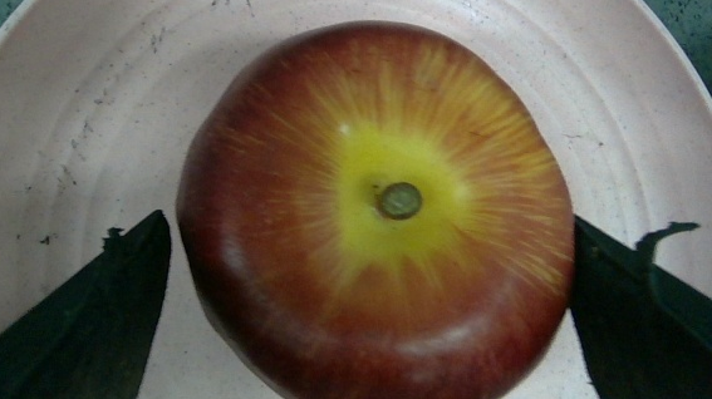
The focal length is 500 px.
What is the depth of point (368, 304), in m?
0.08
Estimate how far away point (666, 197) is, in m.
0.16
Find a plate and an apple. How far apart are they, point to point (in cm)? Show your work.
Plate: pixel (72, 123), depth ≈ 13.5 cm
Apple: pixel (376, 208), depth ≈ 8.0 cm
Offset across the image ≈ 7.6 cm
Depth offset = 13.5 - 8.0 = 5.5 cm
Distance = √(offset across the image² + depth offset²) = √(7.6² + 5.5²) = 9.4 cm
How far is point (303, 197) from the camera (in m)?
0.08
